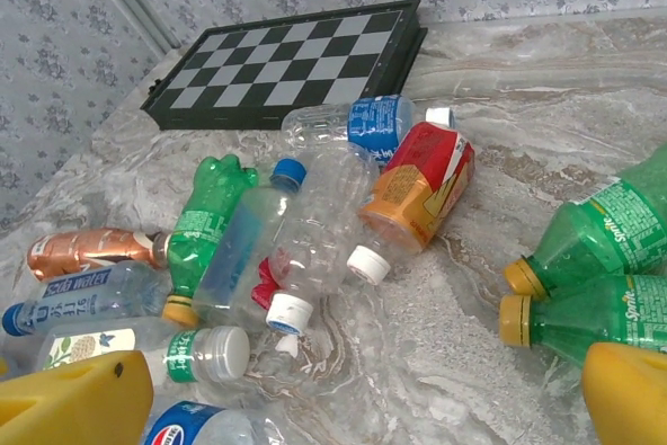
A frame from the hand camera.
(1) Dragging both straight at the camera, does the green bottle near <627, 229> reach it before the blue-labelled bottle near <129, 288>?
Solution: yes
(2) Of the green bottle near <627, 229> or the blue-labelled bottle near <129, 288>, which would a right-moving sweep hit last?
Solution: the green bottle
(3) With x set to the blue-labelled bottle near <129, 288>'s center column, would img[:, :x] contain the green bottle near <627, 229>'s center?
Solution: no
